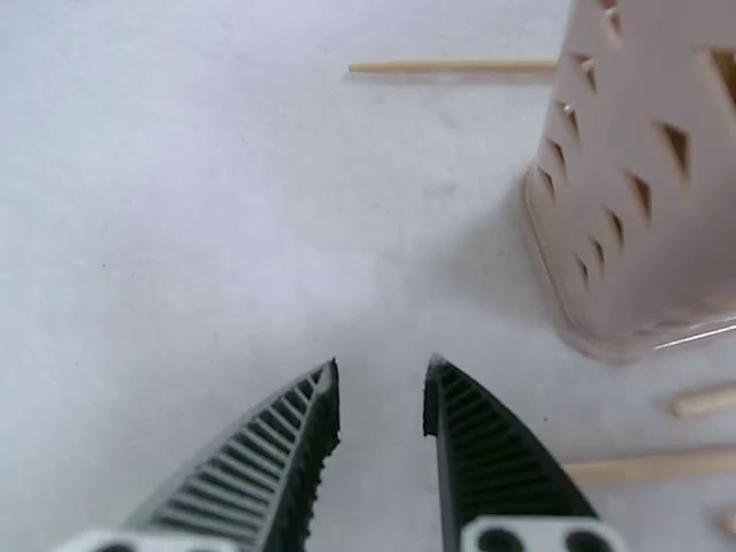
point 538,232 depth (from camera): 18.0 centimeters.
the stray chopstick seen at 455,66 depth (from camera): 20.5 centimeters.
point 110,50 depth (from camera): 23.2 centimeters.
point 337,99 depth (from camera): 20.9 centimeters.
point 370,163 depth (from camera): 20.0 centimeters.
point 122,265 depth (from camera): 20.4 centimeters.
